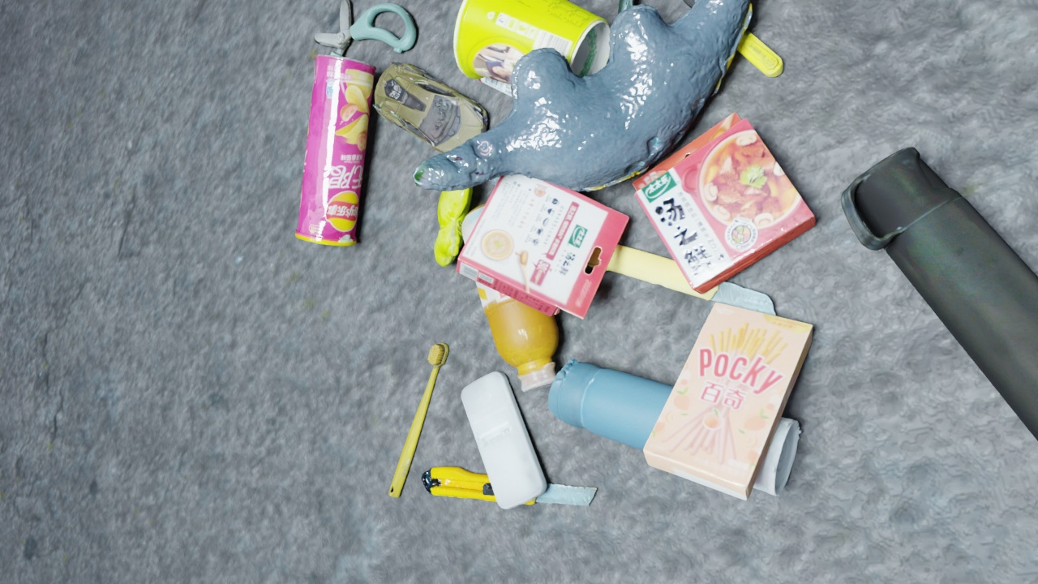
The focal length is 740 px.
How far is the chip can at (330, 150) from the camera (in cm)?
87.0
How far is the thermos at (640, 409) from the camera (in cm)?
65.8
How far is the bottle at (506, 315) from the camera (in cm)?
74.2
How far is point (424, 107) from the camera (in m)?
0.808
